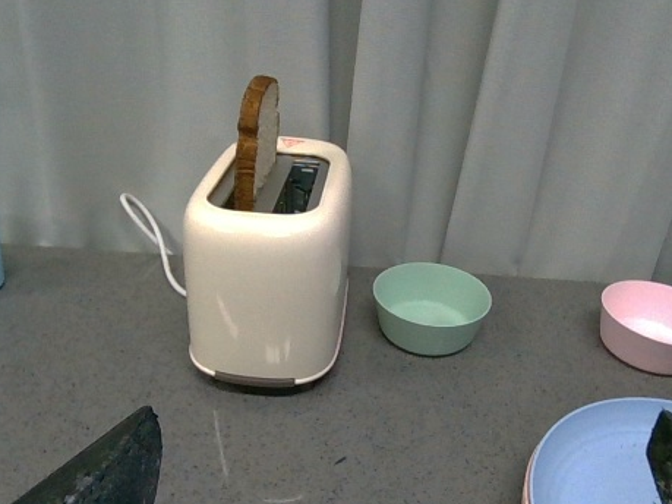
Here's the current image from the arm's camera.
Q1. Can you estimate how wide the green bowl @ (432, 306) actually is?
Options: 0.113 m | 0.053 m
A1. 0.113 m

